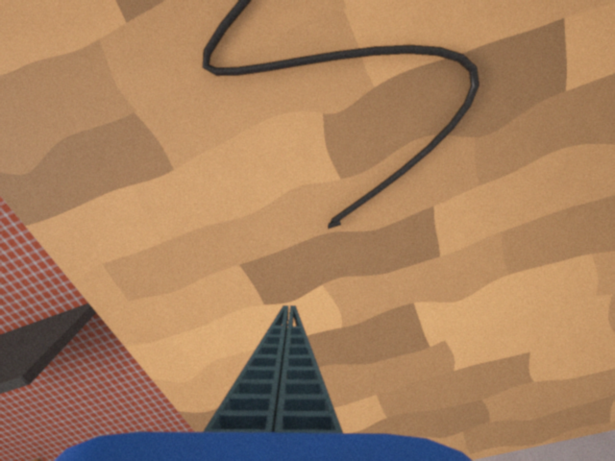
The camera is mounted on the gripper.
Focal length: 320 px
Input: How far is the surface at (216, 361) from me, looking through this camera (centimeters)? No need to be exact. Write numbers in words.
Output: thirty-one centimetres
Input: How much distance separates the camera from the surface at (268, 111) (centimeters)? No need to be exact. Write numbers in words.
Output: twenty-two centimetres
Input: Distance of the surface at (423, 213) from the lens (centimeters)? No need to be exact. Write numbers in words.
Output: twenty-five centimetres
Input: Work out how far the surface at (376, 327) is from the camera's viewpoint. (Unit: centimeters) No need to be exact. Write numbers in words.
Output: twenty-nine centimetres
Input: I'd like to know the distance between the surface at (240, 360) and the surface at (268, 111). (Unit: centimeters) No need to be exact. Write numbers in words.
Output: twenty-three centimetres
